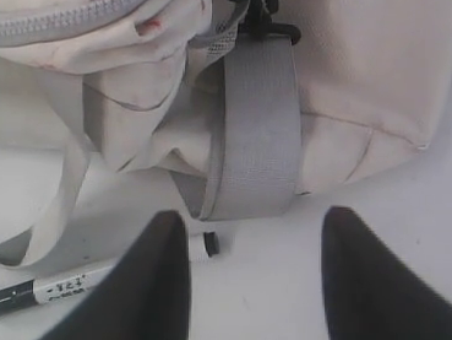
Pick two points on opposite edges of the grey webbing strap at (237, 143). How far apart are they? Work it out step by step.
Actual span ≈ 9.7 cm
Edge pixels: (237, 43), (237, 219)
Span in the image = 219 - 43 = 176 px
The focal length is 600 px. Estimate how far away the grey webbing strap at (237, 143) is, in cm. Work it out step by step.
Depth = focal length · actual span / span in the image = 600 · 9.7 / 176 = 33.1 cm
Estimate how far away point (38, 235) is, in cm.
35.6
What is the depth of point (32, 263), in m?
0.350
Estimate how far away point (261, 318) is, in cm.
31.6
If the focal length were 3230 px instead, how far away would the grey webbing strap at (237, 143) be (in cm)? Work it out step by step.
Depth = focal length · actual span / span in the image = 3230 · 9.7 / 176 = 178.0 cm
